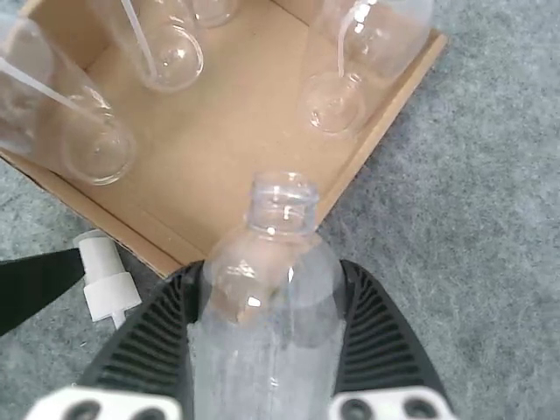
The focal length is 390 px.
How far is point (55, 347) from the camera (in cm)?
19.8
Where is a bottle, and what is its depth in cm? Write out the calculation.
Position in the image: (267, 336)
Edges: (201, 296), (344, 296)
Span in the image = 344 − 201 = 143 px
Actual span ≈ 4.6 cm
Depth = focal length × actual span ÷ span in the image = 390 × 4.6 ÷ 143 = 12.5 cm
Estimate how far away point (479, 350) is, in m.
0.211
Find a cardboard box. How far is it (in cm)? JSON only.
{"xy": [222, 130], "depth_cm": 22.0}
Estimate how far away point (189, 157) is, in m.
0.217
